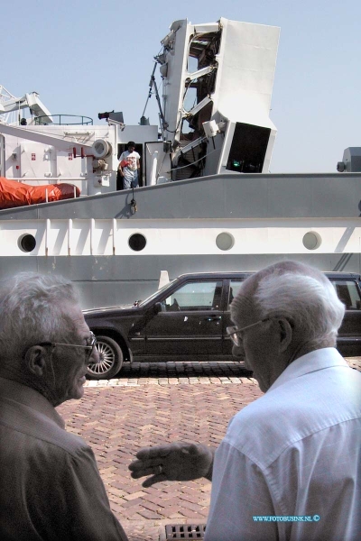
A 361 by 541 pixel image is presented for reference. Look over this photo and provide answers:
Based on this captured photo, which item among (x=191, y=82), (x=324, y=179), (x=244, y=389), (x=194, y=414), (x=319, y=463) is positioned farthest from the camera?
(x=191, y=82)

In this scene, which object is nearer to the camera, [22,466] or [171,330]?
[22,466]

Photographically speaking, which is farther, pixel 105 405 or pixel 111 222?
pixel 111 222

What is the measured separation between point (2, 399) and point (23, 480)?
0.84 feet

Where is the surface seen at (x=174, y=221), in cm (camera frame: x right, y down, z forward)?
(-12, -101, 1389)

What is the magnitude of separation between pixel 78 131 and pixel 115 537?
1654cm

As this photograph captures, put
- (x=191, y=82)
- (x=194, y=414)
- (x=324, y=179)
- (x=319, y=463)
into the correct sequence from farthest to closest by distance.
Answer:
(x=191, y=82)
(x=324, y=179)
(x=194, y=414)
(x=319, y=463)

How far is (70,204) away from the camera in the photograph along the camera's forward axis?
13.9 m

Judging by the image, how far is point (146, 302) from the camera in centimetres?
1005

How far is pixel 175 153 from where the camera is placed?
1691cm

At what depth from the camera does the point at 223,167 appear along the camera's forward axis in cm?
1556

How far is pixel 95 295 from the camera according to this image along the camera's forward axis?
44.8 feet

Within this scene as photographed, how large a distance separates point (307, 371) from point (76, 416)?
20.1 ft

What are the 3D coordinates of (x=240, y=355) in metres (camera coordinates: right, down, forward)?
(0.21, 0.30, 2.39)

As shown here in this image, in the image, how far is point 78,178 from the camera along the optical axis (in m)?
16.7

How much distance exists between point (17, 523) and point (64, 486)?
6.0 inches

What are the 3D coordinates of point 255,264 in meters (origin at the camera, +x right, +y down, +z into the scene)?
(1.53, -0.12, 13.80)

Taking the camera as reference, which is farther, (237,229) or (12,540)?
(237,229)

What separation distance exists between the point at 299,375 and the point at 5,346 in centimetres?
88

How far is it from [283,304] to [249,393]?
7087mm

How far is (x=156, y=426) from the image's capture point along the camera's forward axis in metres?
7.04

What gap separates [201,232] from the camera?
13.9m

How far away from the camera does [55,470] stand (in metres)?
1.84
